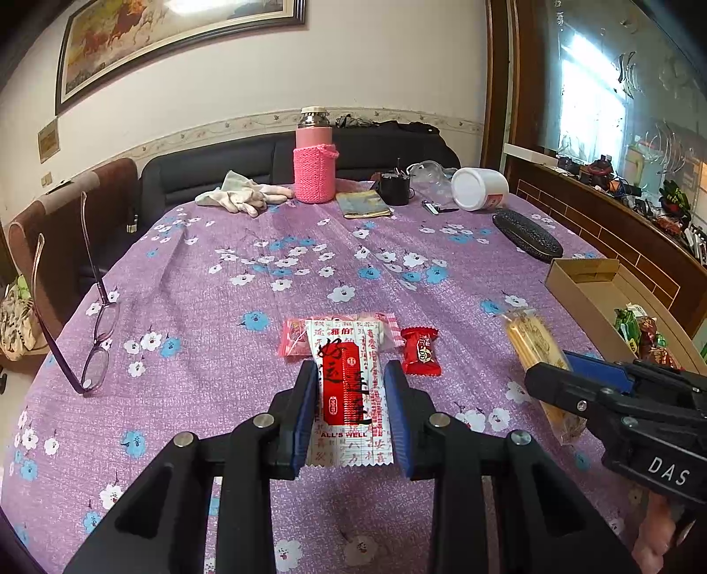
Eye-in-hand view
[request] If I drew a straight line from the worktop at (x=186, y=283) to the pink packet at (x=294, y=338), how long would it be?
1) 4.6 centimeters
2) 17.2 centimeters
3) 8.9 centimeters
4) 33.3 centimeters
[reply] 2
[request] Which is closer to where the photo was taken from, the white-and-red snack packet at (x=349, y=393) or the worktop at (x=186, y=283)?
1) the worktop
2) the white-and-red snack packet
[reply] 2
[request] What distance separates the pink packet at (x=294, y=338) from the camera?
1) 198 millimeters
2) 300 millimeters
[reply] 1
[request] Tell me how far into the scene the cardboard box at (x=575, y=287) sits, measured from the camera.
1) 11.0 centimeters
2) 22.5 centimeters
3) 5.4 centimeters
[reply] 2
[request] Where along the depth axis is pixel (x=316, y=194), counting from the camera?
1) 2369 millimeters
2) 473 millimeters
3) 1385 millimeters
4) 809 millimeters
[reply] 2
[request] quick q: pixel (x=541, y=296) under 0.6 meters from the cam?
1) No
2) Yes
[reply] 2
